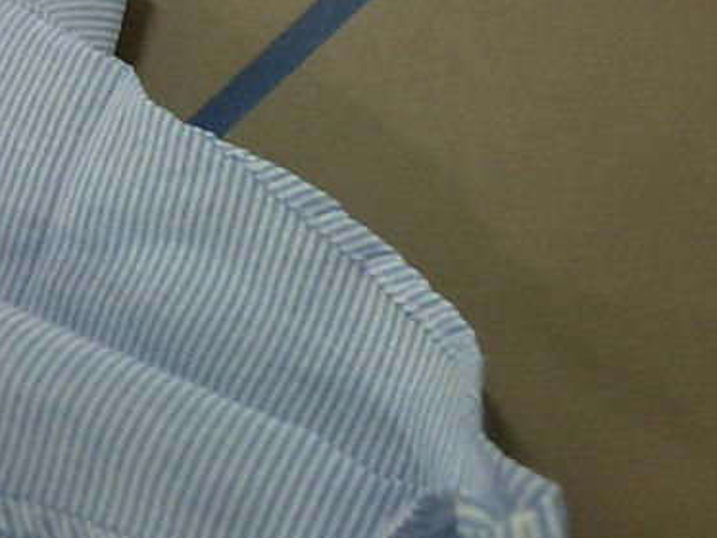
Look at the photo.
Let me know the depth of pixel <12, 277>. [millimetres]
Looks like 191 mm.
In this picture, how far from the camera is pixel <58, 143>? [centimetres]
That's 19.2 cm.
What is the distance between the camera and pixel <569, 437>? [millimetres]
Approximately 172 mm.
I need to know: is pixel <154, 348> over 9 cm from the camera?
Yes.
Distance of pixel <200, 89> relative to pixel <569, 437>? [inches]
Around 4.5 in.
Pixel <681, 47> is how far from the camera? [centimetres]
It's 18.5 cm away.
